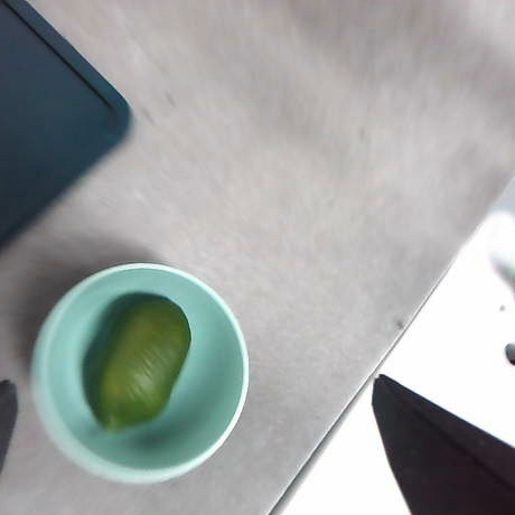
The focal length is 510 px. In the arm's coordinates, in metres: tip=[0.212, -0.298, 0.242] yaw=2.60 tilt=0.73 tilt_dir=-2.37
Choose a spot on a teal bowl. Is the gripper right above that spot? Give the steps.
Teal bowl: at (157, 450)
Going straight down, the gripper lands at: (130, 426)
Offset right in the picture ~ 0.016 m
Offset up in the picture ~ -0.014 m
Picture right, in the arm's axes = (cos(yaw), sin(yaw)) = (cos(2.60), sin(2.60)) = (-0.857, 0.516)
Picture up, in the arm's axes = (-sin(yaw), cos(yaw)) = (-0.516, -0.857)
Move = offset right * picture right + offset up * picture up = 0.016 * (-0.857, 0.516) + (-0.014) * (-0.516, -0.857) = (-0.006, 0.020) m
New position = tip + move = (0.212, -0.298) + (-0.006, 0.020) = (0.206, -0.278) m
Distance to move = sqrt((-0.006)**2 + 0.020**2) = 0.021 m
Lined up (within 0.02 m)? 0.021 >= 0.02, so no
